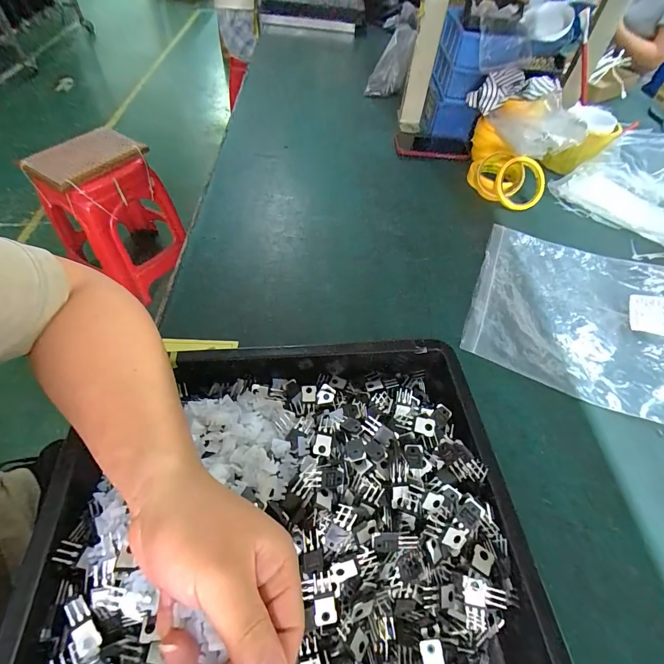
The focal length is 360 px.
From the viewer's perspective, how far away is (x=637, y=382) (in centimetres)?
45.5

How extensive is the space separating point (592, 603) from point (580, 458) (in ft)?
0.437

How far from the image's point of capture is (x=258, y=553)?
0.650 feet

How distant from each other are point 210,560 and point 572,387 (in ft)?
1.504

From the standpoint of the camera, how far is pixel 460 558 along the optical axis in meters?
0.284

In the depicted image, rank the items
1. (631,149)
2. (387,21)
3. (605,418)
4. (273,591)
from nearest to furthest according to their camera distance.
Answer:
(273,591), (605,418), (631,149), (387,21)

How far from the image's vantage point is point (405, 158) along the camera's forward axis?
30.66 inches

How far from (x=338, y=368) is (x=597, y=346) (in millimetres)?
375

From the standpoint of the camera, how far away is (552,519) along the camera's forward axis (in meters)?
0.355

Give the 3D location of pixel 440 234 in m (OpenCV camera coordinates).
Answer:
(0.187, -0.167, 0.613)

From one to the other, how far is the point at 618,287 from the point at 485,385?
0.320 meters

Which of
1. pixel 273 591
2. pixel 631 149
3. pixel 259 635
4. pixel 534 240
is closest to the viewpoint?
pixel 259 635

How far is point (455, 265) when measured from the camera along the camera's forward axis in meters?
0.567

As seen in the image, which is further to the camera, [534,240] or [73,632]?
[534,240]

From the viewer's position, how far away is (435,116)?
0.838 m

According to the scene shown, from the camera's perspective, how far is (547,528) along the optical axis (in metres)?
0.350

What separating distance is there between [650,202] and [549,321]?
1.436 feet

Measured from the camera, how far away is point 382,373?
403mm

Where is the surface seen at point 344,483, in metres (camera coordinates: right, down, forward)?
(0.011, 0.128, 0.301)

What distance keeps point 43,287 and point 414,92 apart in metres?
0.951

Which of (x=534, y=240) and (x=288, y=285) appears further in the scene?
(x=534, y=240)

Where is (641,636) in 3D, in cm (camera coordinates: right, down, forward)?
(26.9, 26.5, 31.0)

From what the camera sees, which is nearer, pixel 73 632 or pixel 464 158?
pixel 73 632
